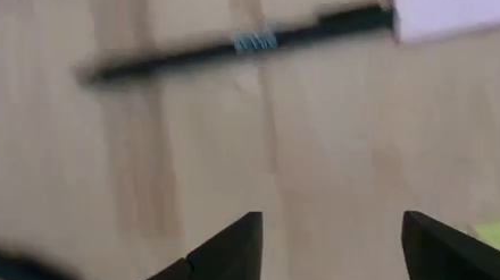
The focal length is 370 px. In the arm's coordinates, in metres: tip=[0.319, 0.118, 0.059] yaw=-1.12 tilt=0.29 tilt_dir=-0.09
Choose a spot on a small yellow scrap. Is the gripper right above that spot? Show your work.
Small yellow scrap: pixel (494, 234)
Going straight down, the gripper lands at: (297, 189)
Error right in the image ≈ 0.107 m
Error up in the image ≈ -0.027 m
Image right, in the arm's axes = (cos(yaw), sin(yaw)) = (cos(-1.12), sin(-1.12)) = (0.436, -0.900)
Image up, in the arm's axes = (-sin(yaw), cos(yaw)) = (0.900, 0.436)
Move = error right × image right + error up × image up = 0.107 × (0.436, -0.900) + (-0.027) × (0.900, 0.436) = (0.022, -0.108) m
Target = tip + move = (0.319, 0.118) + (0.022, -0.108) = (0.341, 0.010) m
Length of the move = √(0.022² + (-0.108)²) = 0.110 m
Lined up (within 0.02 m)? 0.110 ≥ 0.02, so no
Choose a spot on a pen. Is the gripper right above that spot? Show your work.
Pen: pixel (238, 41)
Going straight down, the gripper lands at: (297, 189)
Error right in the image ≈ -0.027 m
Error up in the image ≈ 0.065 m
Image right, in the arm's axes = (cos(yaw), sin(yaw)) = (cos(-1.12), sin(-1.12)) = (0.436, -0.900)
Image up, in the arm's axes = (-sin(yaw), cos(yaw)) = (0.900, 0.436)
Move = error right × image right + error up × image up = -0.027 × (0.436, -0.900) + 0.065 × (0.900, 0.436) = (0.047, 0.053) m
Target = tip + move = (0.319, 0.118) + (0.047, 0.053) = (0.366, 0.171) m
Length of the move = √(0.047² + 0.053²) = 0.071 m
Lined up (within 0.02 m)? 0.071 ≥ 0.02, so no
